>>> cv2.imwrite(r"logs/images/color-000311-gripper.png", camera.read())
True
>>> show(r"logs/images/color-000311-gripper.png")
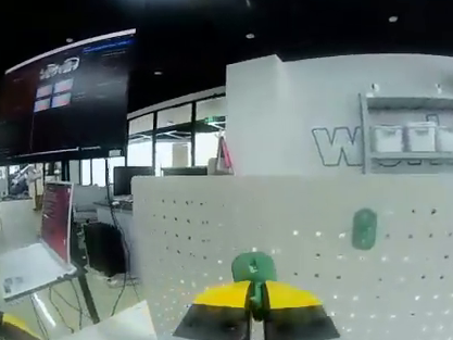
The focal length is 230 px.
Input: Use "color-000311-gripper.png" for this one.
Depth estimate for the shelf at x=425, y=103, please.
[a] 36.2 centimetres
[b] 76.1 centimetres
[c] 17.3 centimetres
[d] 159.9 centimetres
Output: [d] 159.9 centimetres
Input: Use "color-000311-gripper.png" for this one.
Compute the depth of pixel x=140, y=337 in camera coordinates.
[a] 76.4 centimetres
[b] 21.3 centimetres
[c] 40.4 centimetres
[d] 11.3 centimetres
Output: [c] 40.4 centimetres
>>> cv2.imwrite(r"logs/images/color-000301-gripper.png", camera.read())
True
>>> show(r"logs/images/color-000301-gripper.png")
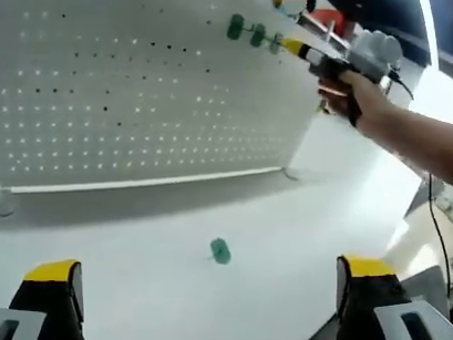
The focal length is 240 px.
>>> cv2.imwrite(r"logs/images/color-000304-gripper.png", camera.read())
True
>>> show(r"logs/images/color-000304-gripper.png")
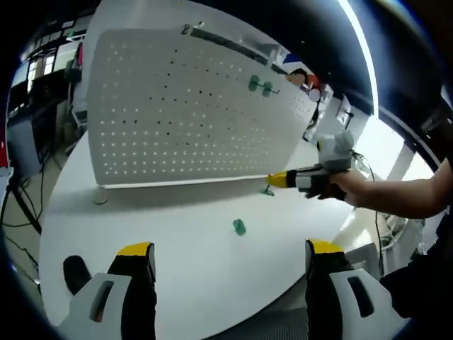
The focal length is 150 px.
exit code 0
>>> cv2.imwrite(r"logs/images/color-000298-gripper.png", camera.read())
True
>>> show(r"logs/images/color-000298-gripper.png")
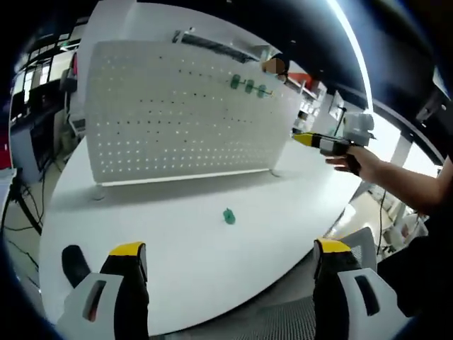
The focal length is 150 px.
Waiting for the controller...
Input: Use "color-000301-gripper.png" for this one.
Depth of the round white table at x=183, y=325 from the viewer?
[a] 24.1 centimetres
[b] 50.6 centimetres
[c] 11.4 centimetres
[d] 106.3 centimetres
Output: [a] 24.1 centimetres
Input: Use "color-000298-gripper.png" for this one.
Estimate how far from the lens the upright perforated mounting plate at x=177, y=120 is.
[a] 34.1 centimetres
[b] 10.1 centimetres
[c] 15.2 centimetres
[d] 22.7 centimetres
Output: [a] 34.1 centimetres
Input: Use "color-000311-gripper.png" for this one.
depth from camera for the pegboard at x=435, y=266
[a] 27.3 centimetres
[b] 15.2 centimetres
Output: [b] 15.2 centimetres
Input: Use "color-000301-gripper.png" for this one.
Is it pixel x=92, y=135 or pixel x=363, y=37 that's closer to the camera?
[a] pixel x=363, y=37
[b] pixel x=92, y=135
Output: [a] pixel x=363, y=37
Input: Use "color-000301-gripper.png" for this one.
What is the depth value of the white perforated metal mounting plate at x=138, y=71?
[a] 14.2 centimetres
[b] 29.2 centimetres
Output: [b] 29.2 centimetres
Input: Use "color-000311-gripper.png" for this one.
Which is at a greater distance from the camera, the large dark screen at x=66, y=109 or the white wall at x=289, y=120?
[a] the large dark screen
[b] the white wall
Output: [b] the white wall
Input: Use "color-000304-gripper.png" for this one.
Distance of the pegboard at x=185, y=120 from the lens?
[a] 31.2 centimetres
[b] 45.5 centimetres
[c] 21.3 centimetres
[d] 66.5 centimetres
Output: [a] 31.2 centimetres
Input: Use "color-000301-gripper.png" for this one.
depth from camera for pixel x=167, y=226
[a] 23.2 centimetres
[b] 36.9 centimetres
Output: [b] 36.9 centimetres
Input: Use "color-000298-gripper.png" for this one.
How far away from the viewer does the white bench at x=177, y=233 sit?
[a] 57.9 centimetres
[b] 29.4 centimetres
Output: [b] 29.4 centimetres
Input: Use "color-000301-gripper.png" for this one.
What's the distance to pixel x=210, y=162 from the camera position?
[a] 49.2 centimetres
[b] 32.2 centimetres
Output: [a] 49.2 centimetres
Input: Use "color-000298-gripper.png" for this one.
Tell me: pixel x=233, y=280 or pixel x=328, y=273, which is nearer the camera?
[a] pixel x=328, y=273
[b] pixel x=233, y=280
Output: [a] pixel x=328, y=273
